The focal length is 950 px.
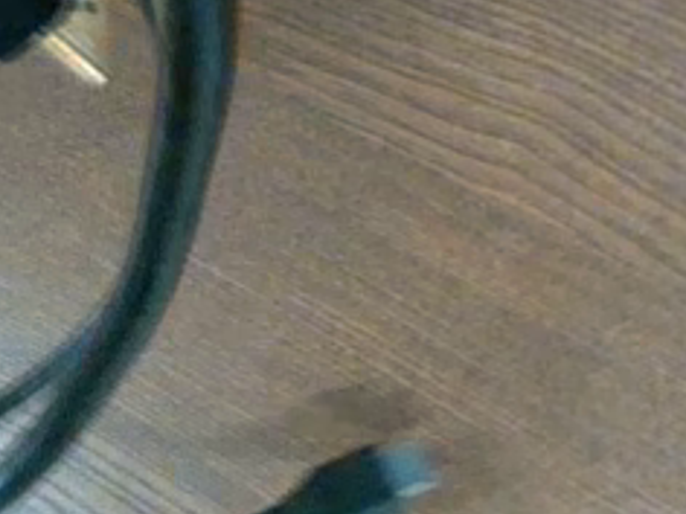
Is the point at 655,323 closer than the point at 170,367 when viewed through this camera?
Yes

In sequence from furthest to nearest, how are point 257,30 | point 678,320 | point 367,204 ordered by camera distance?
1. point 257,30
2. point 367,204
3. point 678,320

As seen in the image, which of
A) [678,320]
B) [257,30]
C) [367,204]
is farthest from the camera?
[257,30]

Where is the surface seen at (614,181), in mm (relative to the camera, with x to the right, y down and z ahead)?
(79, -22, 285)

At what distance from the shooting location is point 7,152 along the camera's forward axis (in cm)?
33.6

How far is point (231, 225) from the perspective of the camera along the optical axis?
0.310m

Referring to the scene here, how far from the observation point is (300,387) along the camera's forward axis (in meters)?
0.293

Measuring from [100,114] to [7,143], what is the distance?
3.8 centimetres

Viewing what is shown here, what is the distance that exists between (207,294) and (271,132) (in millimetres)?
58

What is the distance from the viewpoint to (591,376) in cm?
27.5

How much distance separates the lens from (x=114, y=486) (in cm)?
30.1

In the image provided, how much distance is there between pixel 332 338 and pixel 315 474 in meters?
0.042

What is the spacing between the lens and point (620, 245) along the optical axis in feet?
0.922

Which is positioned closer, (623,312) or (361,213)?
(623,312)

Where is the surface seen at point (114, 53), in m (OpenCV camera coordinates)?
(-0.082, -0.072, 0.333)

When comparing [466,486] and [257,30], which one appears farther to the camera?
[257,30]

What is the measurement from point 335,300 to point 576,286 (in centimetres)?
7.2

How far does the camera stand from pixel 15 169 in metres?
0.333

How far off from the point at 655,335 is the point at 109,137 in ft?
0.621

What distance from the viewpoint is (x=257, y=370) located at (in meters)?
0.298

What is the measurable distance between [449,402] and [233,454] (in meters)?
0.069

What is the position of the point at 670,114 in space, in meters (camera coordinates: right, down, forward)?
(0.094, -0.041, 0.286)

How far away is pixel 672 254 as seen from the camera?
0.910 feet
